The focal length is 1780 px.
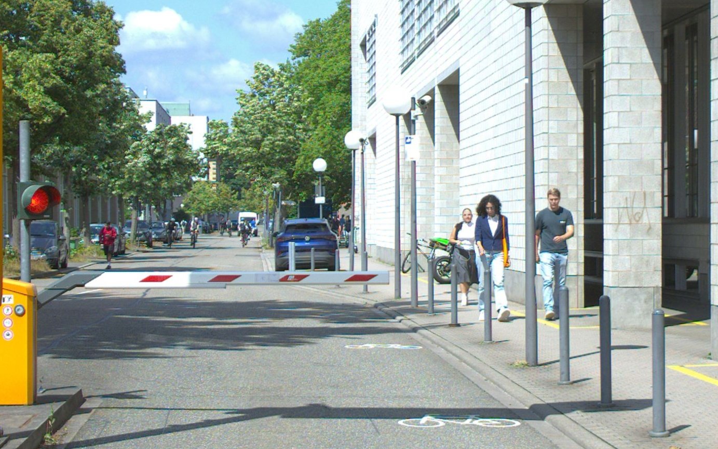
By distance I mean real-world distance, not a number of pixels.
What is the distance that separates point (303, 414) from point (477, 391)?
249 centimetres

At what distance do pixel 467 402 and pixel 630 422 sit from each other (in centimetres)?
209

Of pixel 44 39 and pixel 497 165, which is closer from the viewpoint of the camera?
pixel 497 165

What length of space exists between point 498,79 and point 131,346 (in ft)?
54.9

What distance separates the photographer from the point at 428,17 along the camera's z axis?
5140 centimetres

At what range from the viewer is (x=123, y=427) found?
1252 centimetres

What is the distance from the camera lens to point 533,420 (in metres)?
13.5

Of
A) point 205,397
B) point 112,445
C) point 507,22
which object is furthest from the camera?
point 507,22

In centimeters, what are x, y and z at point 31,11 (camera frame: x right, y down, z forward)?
(-937, -607, 5100)

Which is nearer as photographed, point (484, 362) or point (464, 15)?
point (484, 362)

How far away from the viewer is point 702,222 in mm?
29427

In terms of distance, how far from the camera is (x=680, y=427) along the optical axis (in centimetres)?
1235

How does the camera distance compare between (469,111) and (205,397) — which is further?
(469,111)

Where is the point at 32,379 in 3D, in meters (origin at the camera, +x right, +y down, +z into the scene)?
(-2.29, 1.08, 12.49)

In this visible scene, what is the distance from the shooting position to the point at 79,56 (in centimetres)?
5147

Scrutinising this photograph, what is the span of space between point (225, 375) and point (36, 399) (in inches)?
164

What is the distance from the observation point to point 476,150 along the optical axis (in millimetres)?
38641

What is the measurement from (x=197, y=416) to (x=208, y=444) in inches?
65.8

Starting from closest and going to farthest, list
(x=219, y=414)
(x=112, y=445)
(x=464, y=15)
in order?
(x=112, y=445)
(x=219, y=414)
(x=464, y=15)

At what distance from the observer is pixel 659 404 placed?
13.9 metres

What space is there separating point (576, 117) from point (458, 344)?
784 centimetres

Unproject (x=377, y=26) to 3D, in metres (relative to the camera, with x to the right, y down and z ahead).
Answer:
(0.78, -8.38, 75.95)

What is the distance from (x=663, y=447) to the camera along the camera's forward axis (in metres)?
11.5
